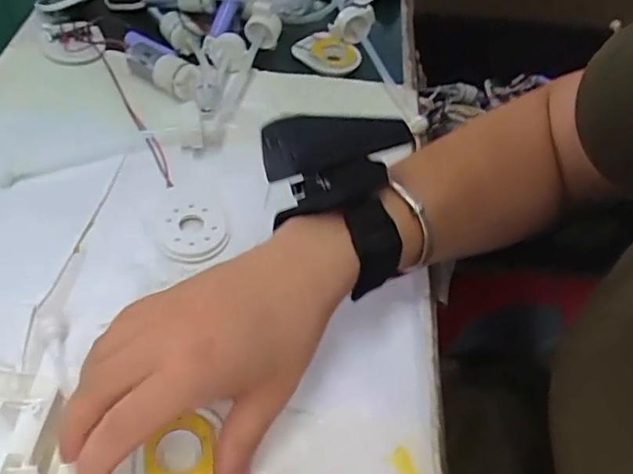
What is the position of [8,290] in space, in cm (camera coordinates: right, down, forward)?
(-17.6, 3.1, 31.5)

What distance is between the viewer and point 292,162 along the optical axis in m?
0.25

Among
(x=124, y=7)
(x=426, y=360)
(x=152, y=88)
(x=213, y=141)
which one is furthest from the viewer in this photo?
(x=124, y=7)

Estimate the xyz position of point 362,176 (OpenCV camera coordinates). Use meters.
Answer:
(0.022, -0.029, 0.260)

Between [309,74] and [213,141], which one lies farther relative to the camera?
[309,74]

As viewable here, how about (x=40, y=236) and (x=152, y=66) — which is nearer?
(x=40, y=236)

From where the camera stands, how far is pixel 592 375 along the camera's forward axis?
0.735ft

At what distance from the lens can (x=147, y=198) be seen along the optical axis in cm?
36.5

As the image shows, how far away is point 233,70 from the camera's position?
456 mm

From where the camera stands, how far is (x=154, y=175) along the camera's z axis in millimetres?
384

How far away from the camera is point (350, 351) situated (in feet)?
1.03

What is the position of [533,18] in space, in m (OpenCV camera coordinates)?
(0.316, -0.319, 0.805)

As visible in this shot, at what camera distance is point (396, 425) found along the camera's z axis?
0.29 m

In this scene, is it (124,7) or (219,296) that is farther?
(124,7)

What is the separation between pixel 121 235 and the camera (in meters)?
0.34

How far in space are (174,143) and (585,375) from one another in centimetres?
30.2

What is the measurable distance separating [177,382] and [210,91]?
24.0cm

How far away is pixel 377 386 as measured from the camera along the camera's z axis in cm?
30.3

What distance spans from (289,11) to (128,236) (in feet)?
0.92

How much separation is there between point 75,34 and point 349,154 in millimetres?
314

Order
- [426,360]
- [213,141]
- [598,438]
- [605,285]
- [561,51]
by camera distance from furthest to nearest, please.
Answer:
1. [561,51]
2. [213,141]
3. [426,360]
4. [605,285]
5. [598,438]

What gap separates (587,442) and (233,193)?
0.25m

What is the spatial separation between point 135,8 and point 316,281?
0.38m
